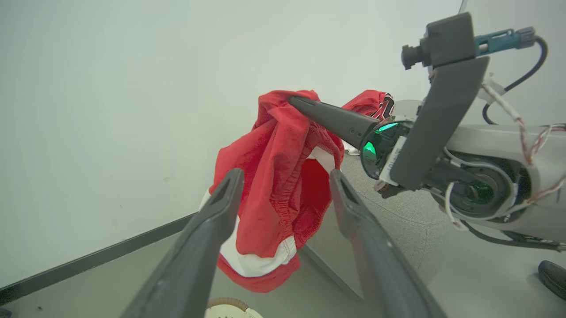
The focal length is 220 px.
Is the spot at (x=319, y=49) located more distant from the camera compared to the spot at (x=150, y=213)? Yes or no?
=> Yes
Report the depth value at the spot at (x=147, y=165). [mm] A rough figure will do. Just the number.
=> 544
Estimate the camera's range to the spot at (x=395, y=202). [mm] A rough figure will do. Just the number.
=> 419
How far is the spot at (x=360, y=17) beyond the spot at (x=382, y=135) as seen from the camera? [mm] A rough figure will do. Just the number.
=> 591
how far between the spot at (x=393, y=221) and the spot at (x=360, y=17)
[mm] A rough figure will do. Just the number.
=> 761
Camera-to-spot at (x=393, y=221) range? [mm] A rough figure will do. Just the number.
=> 402
